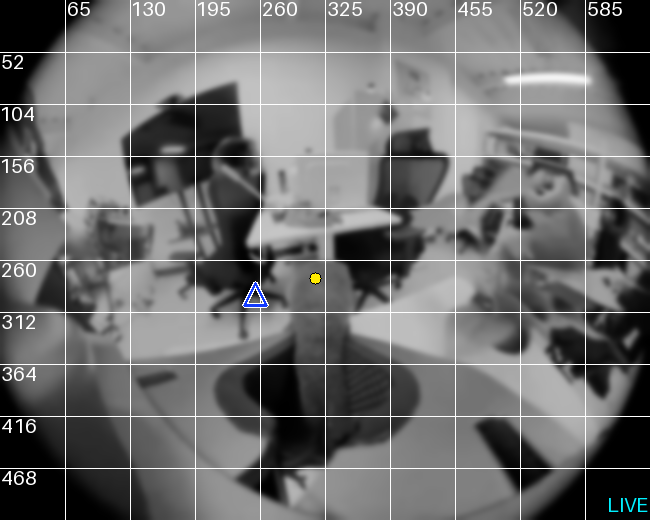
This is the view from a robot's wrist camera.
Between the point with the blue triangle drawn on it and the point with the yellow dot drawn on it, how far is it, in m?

1.250 meters

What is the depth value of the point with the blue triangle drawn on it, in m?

1.187 meters

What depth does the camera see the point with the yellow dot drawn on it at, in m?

0.109 meters

